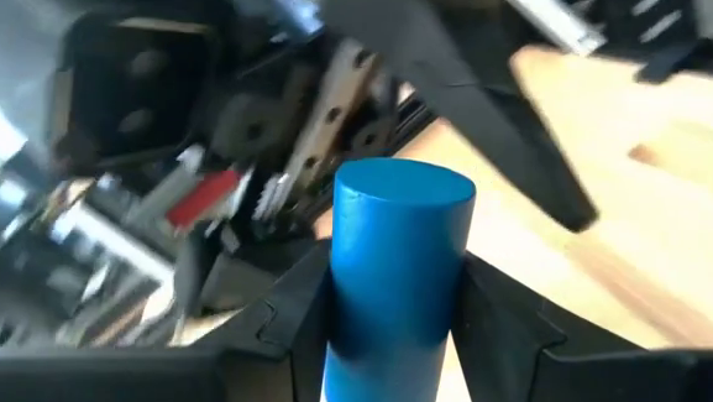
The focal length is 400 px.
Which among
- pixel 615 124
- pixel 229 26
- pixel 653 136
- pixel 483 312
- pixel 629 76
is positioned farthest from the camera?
pixel 629 76

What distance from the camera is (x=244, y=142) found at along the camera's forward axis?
0.442 ft

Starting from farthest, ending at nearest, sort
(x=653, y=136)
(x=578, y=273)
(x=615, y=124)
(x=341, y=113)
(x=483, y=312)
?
1. (x=615, y=124)
2. (x=653, y=136)
3. (x=578, y=273)
4. (x=341, y=113)
5. (x=483, y=312)

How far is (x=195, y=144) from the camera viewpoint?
0.132 metres

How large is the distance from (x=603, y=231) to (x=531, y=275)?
0.057 m

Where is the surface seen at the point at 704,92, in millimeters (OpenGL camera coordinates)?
(262, 82, -299)

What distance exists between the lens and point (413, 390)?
0.273 feet

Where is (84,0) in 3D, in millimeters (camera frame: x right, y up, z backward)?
(-63, 46, -92)

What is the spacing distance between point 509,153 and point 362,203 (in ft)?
0.112

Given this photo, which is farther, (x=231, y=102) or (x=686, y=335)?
(x=686, y=335)

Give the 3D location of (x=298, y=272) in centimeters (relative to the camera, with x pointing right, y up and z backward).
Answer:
(-1.3, -1.5, -8.6)

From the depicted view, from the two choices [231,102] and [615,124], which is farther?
[615,124]

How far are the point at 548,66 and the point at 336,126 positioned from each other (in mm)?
401

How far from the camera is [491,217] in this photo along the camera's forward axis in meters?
0.355

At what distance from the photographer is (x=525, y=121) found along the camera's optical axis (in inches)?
3.31

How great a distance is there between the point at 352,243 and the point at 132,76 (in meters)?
0.079

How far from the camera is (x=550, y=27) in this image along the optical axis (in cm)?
45.7

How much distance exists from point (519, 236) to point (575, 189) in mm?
257

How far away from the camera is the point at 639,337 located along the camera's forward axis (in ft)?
0.730

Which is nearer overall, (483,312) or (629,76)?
(483,312)

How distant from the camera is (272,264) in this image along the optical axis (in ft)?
0.469

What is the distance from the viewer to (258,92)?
12.7cm
